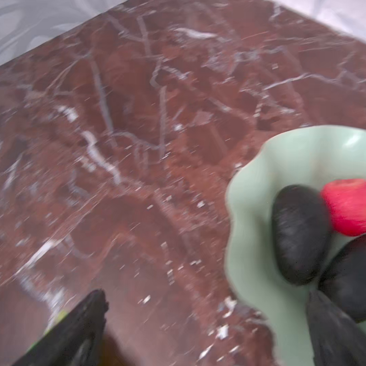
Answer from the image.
Aligning the TCP with the small red fruit near [352, 206] requires a shift to the right.
Measured from the camera, the small red fruit near [352, 206] is 22.1 centimetres away.
